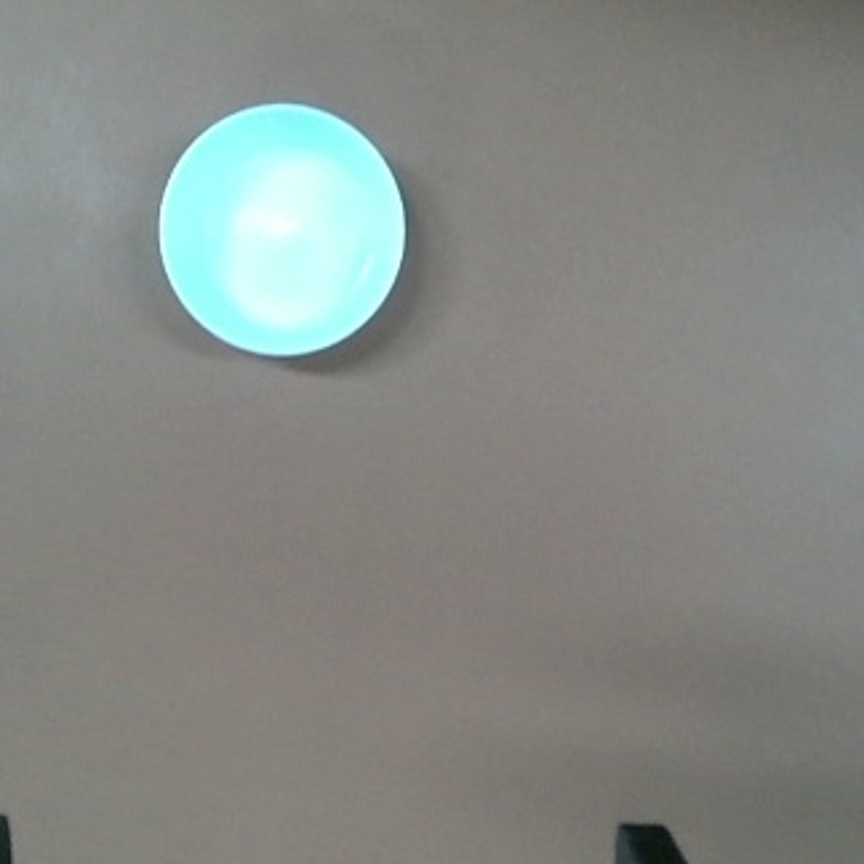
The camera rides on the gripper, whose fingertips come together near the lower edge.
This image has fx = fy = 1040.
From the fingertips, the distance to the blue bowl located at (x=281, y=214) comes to 0.413m.
